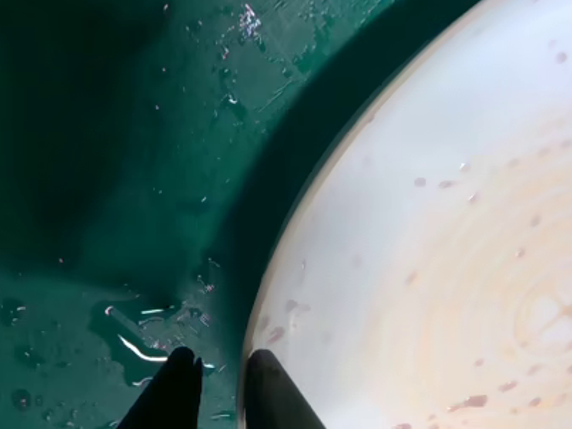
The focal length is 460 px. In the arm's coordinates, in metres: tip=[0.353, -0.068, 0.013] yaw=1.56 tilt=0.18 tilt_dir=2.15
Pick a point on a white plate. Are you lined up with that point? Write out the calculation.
White plate: at (464, 296)
Going straight down, the gripper lands at: (208, 324)
Error right in the picture ≈ 0.066 m
Error up in the picture ≈ 0.004 m
Picture right, in the arm's axes = (cos(yaw), sin(yaw)) = (cos(1.56), sin(1.56)) = (0.011, 1.000)
Picture up, in the arm's axes = (-sin(yaw), cos(yaw)) = (-1.000, 0.011)
Move = error right · picture right + error up · picture up = 0.066 · (0.011, 1.000) + 0.004 · (-1.000, 0.011) = (-0.003, 0.066) m
Goal = tip + move = (0.353, -0.068) + (-0.003, 0.066) = (0.350, -0.002) m
Distance to move = √((-0.003)² + 0.066²) = 0.066 m
Lined up (within 0.02 m)? 0.066 ≥ 0.02, so no
